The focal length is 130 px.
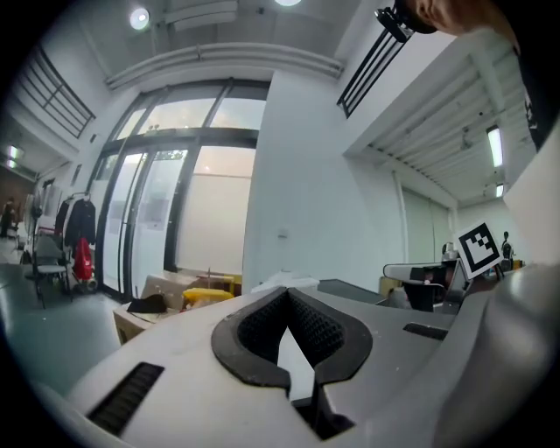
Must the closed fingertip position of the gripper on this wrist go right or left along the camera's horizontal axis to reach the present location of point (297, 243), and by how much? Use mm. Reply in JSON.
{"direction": "right", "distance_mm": 118}

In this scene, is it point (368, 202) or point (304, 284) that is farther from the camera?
point (368, 202)

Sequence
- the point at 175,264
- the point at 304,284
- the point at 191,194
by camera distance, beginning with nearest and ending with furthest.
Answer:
the point at 304,284 < the point at 175,264 < the point at 191,194

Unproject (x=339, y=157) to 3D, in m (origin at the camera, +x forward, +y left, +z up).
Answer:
(1.643, -0.741, 0.859)

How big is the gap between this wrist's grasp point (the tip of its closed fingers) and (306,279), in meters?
0.545

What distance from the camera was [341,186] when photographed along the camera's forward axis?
156.3cm

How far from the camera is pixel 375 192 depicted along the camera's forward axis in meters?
1.685

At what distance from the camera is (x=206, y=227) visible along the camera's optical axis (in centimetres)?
149.2

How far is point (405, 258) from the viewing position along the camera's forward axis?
5.228 feet

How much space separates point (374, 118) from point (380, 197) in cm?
108.6

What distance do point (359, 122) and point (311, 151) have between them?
0.727 meters

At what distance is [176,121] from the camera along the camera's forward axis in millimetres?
1629

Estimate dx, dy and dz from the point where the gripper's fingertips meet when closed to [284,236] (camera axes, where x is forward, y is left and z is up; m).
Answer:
(1.224, 0.008, -0.120)

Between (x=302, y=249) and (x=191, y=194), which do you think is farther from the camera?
(x=191, y=194)

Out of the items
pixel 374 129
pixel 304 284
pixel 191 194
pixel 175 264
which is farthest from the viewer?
pixel 191 194

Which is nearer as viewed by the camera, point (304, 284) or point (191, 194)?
point (304, 284)

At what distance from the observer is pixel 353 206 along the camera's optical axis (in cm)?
155.1

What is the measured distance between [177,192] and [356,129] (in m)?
2.453

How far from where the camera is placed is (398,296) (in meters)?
1.281

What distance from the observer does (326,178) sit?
5.049 feet

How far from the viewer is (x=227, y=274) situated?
143.4cm

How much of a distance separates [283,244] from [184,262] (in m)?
1.256

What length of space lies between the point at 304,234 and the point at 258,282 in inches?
26.59

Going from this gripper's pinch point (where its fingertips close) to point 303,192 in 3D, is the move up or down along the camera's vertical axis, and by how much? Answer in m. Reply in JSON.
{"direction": "up", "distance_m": 0.362}

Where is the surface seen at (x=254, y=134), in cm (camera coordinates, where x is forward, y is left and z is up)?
(171.6, 44.9, 125.0)

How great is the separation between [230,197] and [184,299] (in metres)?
1.229

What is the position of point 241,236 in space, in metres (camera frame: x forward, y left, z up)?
(1.542, 0.528, -0.205)
